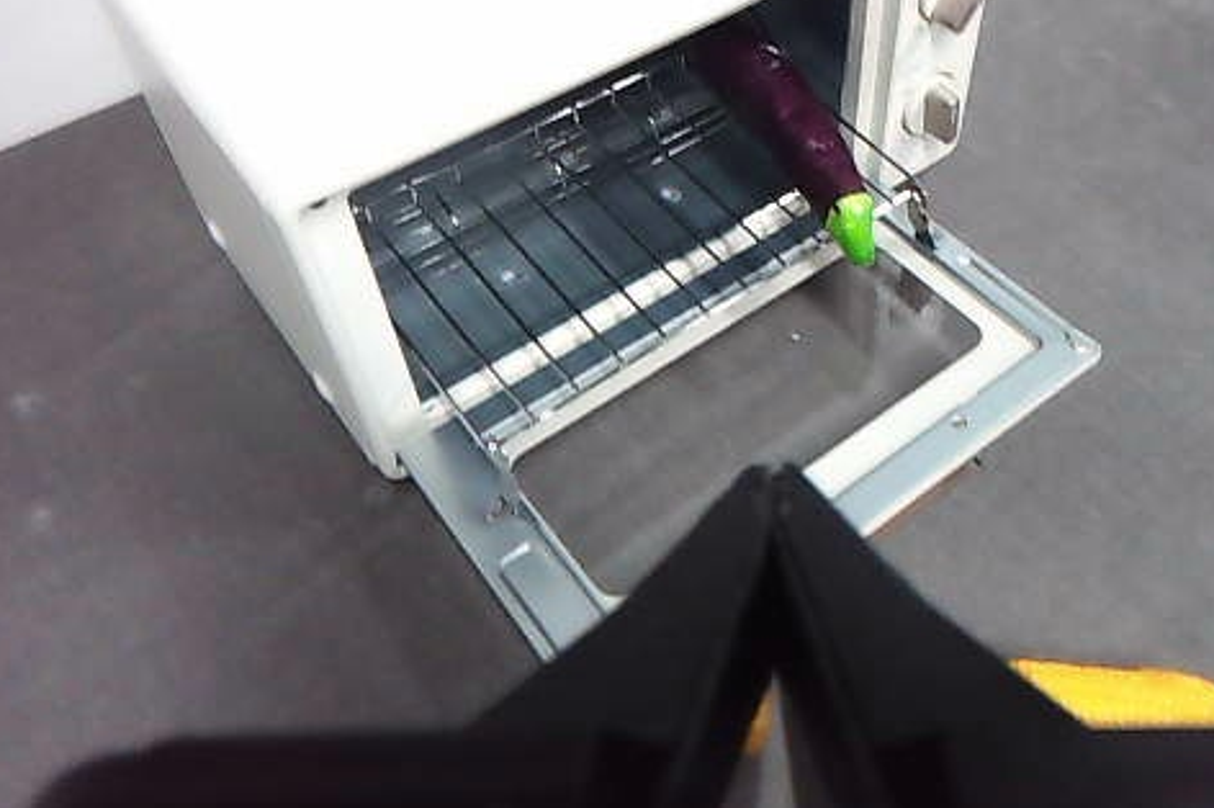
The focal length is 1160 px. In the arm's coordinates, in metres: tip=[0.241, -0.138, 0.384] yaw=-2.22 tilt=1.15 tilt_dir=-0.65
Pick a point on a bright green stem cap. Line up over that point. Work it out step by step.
Bright green stem cap: at (850, 222)
Where the gripper would land: below the image
Gap right in the image ≈ 0.035 m
Gap up in the image ≈ 0.331 m
Image right, in the arm's axes = (cos(yaw), sin(yaw)) = (cos(-2.22), sin(-2.22)) = (-0.605, -0.797)
Image up, in the arm's axes = (-sin(yaw), cos(yaw)) = (0.797, -0.605)
Move = gap right × image right + gap up × image up = 0.035 × (-0.605, -0.797) + 0.331 × (0.797, -0.605) = (0.243, -0.228) m
New position = tip + move = (0.241, -0.138) + (0.243, -0.228) = (0.484, -0.366) m
Length of the move = √(0.243² + (-0.228)²) = 0.333 m
Lined up to begin with (within 0.02 m)? 0.333 ≥ 0.02, so no
